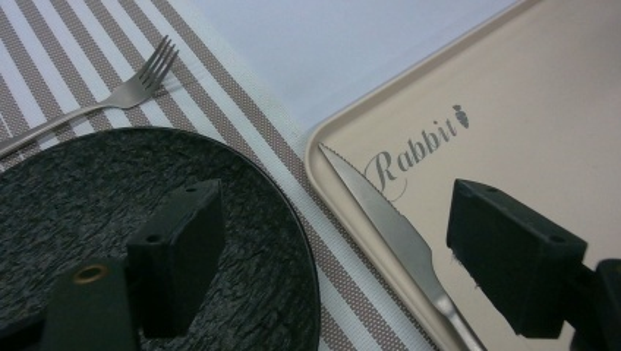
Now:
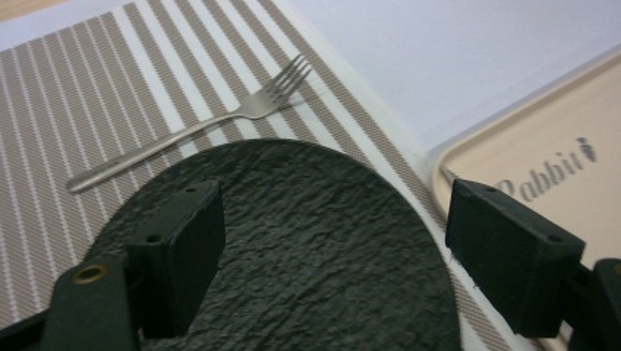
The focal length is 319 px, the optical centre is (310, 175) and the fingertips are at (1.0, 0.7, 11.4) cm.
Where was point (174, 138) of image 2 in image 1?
[33, 134]
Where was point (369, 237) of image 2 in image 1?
[236, 221]
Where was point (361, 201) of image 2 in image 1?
[229, 184]
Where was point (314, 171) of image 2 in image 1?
[178, 158]
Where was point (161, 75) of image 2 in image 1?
[20, 65]
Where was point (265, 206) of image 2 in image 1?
[129, 200]
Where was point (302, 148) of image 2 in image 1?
[166, 135]
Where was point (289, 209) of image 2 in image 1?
[154, 201]
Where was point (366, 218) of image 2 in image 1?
[234, 202]
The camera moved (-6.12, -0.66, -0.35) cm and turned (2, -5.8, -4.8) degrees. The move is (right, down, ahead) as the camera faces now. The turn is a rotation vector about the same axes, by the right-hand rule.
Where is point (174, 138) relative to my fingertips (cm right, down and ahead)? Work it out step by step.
Same point in image 1: (33, 134)
Lens distortion: small
Corrected for the turn = (33, 134) rotated by (-2, 5.8, 4.8) degrees = (90, 128)
Disparity in x = 90 - 174 = -84 px
Pixels from centre = 90 - 310 = -220 px
Depth = (focal length × move right - pixels from centre × move ahead) / disparity = (319 × (-6.12) - (-220) × (-0.35)) / (-84) = (-1952.28 - 77) / (-84) = -2029.28 / (-84) = 24.2 cm
Right of the camera = (x - centre x) × depth / focal length = (174 - 310) × 24.2 / 319 = -10.3 cm
Down from the camera = (y - centre y) × depth / focal length = (138 - 175) × 24.2 / 319 = -2.8 cm
Offset = (right, down, depth) - fingertips = (-10.3, -2.8, 24.2) - (1.0, 0.7, 11.4) = (-11.3, -3.5, 12.8) cm
Is that point where the fingertips would close? no
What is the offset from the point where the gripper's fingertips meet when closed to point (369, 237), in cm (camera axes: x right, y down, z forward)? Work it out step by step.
Same point in image 1: (236, 221)
Lens distortion: small
Corrected for the turn = (236, 221) rotated by (-2, 5.8, 4.8) degrees = (265, 227)
Disparity in x = 265 - 369 = -104 px
Pixels from centre = 265 - 310 = -45 px
Depth = (focal length × move right - pixels from centre × move ahead) / disparity = (319 × (-6.12) - (-45) × (-0.35)) / (-104) = (-1952.28 - 15.75) / (-104) = -1968.03 / (-104) = 18.9 cm
Right of the camera = (x - centre x) × depth / focal length = (369 - 310) × 18.9 / 319 = 3.5 cm
Down from the camera = (y - centre y) × depth / focal length = (237 - 175) × 18.9 / 319 = 3.7 cm
Offset = (right, down, depth) - fingertips = (3.5, 3.7, 18.9) - (1.0, 0.7, 11.4) = (2.5, 3.0, 7.5) cm
Is that point where the fingertips would close? no
